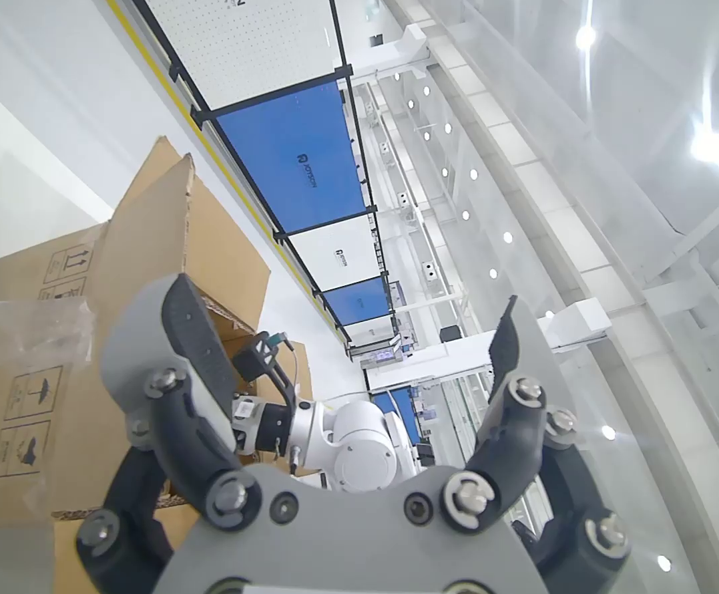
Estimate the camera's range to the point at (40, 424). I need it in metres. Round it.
approx. 0.19m
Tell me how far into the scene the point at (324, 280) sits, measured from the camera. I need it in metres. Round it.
approx. 4.56m
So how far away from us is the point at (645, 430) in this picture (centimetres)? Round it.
approx. 437cm
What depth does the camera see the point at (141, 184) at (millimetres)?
approx. 296mm
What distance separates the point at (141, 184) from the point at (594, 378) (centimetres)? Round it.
approx. 624cm
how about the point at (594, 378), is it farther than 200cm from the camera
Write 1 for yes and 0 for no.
1
